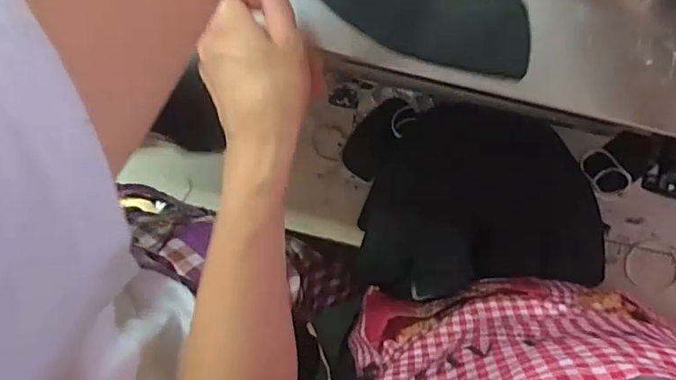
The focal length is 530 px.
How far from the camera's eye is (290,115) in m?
0.318

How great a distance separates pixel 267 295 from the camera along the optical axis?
0.316m

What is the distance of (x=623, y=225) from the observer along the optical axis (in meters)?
0.522

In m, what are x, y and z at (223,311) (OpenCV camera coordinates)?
(-0.066, 0.071, 0.309)

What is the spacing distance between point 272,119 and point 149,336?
0.164 m

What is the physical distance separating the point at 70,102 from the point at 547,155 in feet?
1.463

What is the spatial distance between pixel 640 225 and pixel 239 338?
1.378 ft

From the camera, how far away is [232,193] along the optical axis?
319mm

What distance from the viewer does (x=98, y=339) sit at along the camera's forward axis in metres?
0.302

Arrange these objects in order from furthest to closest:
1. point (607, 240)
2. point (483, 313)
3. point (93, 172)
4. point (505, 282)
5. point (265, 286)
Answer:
point (607, 240) > point (505, 282) > point (483, 313) > point (265, 286) > point (93, 172)

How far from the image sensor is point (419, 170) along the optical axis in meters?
0.543

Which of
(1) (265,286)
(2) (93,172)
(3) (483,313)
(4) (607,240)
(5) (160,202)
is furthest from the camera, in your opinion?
(5) (160,202)

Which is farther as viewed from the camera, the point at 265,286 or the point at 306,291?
the point at 306,291

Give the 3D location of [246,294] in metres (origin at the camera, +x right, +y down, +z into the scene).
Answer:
(-0.054, 0.061, 0.311)

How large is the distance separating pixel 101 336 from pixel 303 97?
0.599 feet

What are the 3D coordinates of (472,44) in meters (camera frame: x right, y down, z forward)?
(0.093, -0.101, 0.365)

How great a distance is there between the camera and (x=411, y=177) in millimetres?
545

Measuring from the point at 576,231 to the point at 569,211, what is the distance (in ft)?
0.065

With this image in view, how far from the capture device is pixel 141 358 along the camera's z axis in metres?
0.331

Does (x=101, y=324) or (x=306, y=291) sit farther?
(x=306, y=291)

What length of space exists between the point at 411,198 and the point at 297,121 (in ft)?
0.816

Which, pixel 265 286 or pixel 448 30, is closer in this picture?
pixel 265 286

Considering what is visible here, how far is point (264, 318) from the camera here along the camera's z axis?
31.4cm
